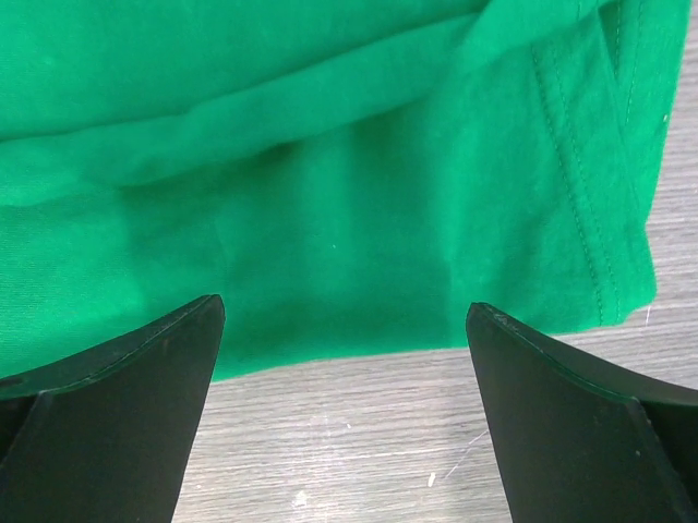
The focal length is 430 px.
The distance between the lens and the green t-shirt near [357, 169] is fifteen centimetres.
